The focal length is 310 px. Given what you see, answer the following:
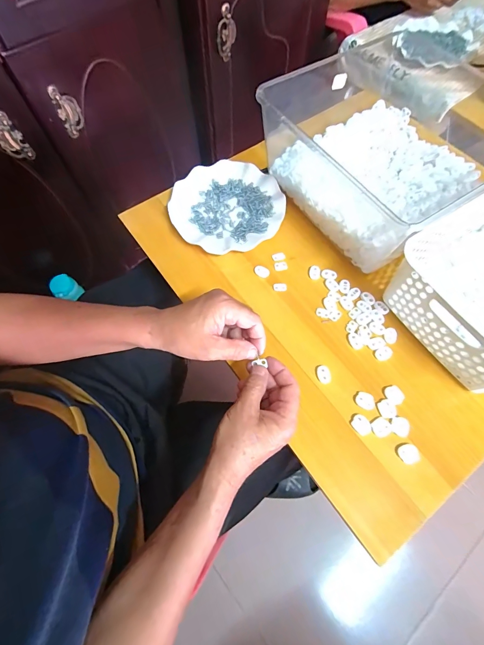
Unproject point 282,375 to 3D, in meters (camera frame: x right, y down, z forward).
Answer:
(0.046, 0.061, 0.350)

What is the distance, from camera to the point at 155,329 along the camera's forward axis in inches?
13.02

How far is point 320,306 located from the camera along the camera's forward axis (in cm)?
45.0

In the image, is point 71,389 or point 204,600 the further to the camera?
point 204,600

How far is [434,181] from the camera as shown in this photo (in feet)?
1.636

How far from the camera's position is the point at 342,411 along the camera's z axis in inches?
15.31

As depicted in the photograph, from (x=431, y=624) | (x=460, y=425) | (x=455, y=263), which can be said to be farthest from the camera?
(x=431, y=624)

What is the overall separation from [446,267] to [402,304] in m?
0.088

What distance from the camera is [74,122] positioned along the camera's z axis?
59.6cm

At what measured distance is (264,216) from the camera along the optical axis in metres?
0.506

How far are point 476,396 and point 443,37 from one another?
32.14 inches

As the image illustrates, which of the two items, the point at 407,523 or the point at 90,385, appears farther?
the point at 90,385

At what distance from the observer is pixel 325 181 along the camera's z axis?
0.490m

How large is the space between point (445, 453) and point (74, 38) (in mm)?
825

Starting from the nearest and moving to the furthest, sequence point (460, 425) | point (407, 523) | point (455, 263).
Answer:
point (407, 523) < point (460, 425) < point (455, 263)

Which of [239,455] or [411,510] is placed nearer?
[239,455]

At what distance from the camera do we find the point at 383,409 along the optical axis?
0.389 m

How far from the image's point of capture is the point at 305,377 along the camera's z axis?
40.8 cm

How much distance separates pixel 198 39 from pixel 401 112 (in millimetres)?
442

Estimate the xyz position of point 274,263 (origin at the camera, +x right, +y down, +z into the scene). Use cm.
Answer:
(5.0, -9.1, 47.8)

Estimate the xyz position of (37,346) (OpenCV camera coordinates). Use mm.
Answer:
(-227, 26, 344)

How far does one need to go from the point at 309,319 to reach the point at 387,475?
8.43 inches

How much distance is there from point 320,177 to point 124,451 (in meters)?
0.509
